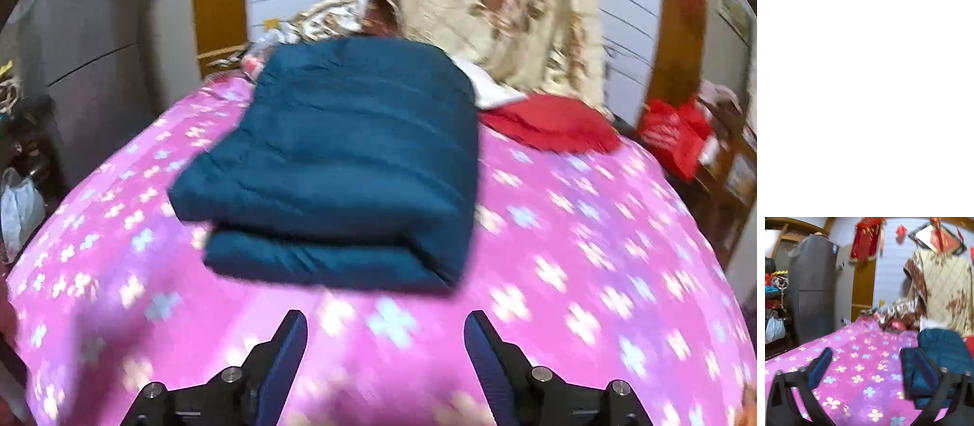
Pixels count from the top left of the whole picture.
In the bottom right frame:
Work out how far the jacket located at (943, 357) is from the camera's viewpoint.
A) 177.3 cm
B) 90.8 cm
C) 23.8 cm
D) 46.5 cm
C)

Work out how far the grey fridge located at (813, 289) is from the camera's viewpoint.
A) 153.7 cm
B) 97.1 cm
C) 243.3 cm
B)

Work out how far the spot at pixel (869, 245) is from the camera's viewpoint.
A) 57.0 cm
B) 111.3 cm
B)

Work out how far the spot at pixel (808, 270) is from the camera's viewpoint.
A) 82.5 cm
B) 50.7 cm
A)

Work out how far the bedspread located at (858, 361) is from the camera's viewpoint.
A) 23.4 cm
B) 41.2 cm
B)

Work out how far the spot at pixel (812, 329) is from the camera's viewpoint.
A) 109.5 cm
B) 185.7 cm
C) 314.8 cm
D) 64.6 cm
A)

